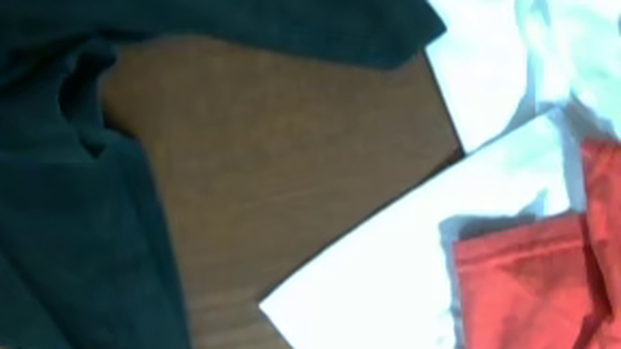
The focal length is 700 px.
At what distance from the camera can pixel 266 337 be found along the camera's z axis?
0.356 m

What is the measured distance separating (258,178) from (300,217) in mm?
29

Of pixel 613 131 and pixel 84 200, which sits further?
pixel 84 200

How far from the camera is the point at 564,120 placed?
1.100ft

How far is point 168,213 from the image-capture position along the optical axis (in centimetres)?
35.9

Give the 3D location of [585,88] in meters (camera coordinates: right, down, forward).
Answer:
(0.137, -0.042, 0.332)

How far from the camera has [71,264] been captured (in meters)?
0.364

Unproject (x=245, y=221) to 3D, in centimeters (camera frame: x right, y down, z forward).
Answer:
(-3.1, 2.3, 35.5)

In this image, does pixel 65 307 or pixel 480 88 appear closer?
pixel 480 88

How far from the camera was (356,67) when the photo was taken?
0.346 m

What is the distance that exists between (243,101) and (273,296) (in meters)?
0.099

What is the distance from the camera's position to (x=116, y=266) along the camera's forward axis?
14.24 inches

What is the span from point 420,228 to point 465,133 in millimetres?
52

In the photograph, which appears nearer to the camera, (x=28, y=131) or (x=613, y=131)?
(x=613, y=131)

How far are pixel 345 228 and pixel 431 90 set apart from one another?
3.18 inches

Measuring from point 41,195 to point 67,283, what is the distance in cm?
4.6

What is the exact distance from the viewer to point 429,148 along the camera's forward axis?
34.4 centimetres

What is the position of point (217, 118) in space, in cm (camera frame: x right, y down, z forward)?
(-4.6, -2.8, 35.4)

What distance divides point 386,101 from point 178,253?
12.9 centimetres

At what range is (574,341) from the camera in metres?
0.332

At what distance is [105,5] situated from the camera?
35.7cm
